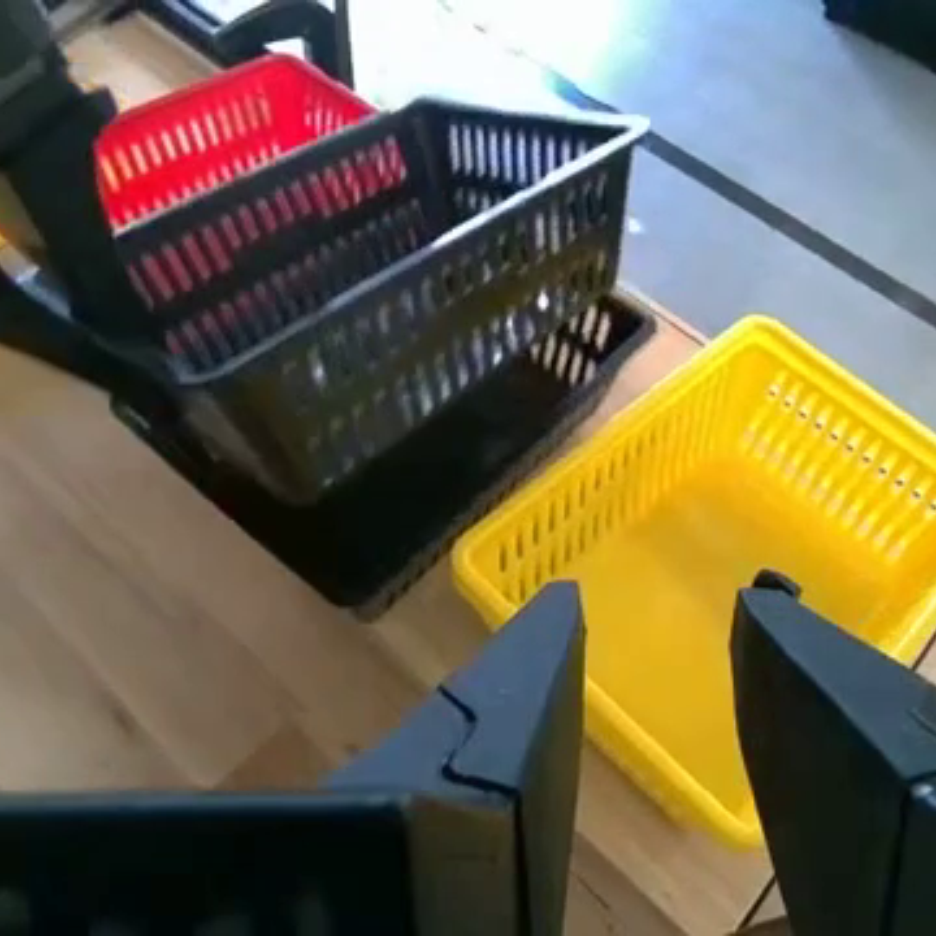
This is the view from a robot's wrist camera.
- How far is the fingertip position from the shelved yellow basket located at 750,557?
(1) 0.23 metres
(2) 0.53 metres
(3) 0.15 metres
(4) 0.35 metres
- 1
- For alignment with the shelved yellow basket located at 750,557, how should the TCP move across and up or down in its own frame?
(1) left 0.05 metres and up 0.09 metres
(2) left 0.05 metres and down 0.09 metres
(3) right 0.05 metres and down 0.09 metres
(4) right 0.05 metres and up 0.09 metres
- 3
